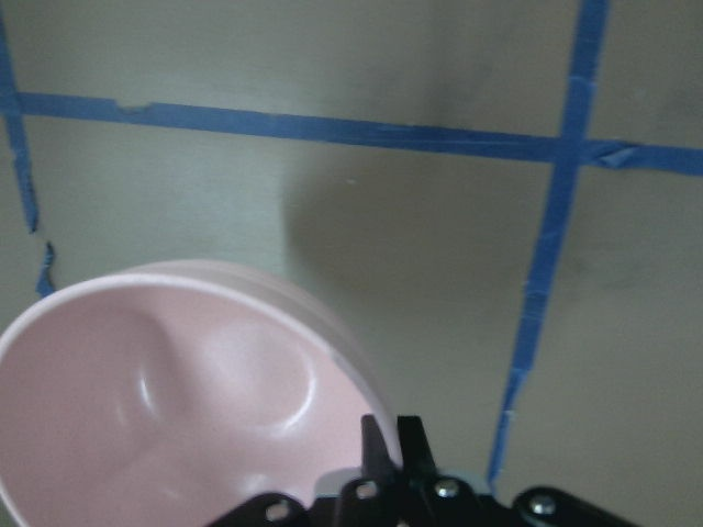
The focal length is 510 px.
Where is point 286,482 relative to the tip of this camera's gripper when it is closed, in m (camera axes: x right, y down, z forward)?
(-0.036, 0.021, 0.024)

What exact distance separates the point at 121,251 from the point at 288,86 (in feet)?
0.390

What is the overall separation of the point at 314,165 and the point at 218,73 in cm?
5.4

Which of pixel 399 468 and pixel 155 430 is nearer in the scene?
pixel 399 468

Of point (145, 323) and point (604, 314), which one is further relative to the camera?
point (604, 314)

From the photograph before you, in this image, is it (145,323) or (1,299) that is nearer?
(145,323)

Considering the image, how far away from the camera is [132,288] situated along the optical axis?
0.157 m

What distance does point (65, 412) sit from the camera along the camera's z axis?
6.14 inches

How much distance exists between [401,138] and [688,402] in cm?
17.4

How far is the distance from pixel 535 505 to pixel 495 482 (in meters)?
0.177

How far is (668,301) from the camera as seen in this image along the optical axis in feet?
0.694

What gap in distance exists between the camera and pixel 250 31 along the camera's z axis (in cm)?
19.9

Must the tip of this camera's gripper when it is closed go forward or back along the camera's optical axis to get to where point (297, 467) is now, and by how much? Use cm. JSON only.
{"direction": "forward", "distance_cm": 2.4}

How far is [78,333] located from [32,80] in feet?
0.451

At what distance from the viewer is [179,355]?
182 mm

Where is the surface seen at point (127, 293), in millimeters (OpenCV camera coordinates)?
(-70, 9, 158)

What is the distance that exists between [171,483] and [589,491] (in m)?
0.202

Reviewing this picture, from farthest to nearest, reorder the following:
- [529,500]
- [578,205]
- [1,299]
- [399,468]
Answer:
1. [1,299]
2. [578,205]
3. [399,468]
4. [529,500]

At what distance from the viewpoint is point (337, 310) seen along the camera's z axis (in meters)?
0.242

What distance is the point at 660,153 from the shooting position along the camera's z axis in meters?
0.190

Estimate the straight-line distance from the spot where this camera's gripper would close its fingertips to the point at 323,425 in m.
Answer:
0.030

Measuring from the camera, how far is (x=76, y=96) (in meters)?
0.223

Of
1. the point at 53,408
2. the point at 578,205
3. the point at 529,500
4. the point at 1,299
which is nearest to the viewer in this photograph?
the point at 529,500

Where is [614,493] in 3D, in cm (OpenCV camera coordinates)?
(13.1, 11.4, 25.4)

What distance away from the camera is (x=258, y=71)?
205 millimetres

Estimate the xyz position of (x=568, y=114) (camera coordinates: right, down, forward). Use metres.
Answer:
(0.081, -0.056, 0.191)

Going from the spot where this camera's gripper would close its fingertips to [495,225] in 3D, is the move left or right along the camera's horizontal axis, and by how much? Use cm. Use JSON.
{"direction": "right", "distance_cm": 4.7}
